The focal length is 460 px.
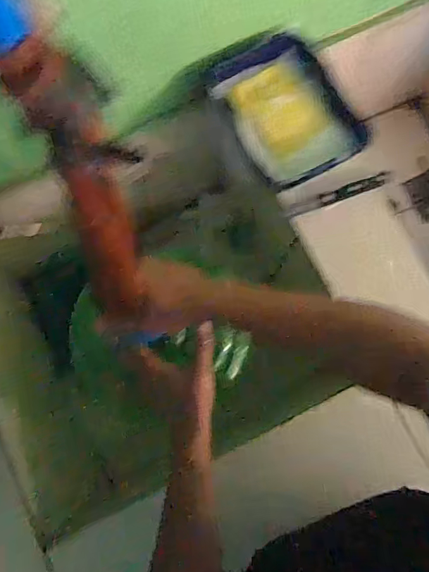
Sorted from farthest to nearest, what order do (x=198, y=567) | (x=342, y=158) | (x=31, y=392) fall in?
(x=31, y=392)
(x=342, y=158)
(x=198, y=567)

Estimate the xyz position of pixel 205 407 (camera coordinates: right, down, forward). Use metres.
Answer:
(-0.010, 0.139, 0.522)

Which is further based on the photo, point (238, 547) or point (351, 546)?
point (238, 547)

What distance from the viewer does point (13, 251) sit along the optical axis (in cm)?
73.7

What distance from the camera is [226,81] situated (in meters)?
0.630

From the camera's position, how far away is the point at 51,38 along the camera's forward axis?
17.9 cm

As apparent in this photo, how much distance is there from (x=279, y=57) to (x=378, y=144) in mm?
533

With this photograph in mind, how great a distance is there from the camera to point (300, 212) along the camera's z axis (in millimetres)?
661

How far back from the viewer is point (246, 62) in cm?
63.5

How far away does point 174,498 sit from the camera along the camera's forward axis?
494 millimetres

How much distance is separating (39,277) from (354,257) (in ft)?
1.616

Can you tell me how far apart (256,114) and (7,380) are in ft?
1.701

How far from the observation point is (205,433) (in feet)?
1.700

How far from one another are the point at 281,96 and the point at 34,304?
486 millimetres

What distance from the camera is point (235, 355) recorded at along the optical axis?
622mm

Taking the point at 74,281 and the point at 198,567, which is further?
the point at 74,281

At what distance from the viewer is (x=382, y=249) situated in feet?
2.120

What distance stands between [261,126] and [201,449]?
426mm

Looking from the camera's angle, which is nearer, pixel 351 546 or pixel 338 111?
pixel 351 546

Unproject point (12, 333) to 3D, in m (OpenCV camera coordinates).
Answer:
(-0.306, 0.072, 0.690)

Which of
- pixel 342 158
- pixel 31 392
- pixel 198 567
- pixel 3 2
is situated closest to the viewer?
pixel 3 2

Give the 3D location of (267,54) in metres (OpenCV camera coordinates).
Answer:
(0.074, -0.319, 0.629)

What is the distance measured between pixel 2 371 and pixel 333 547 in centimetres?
49.2
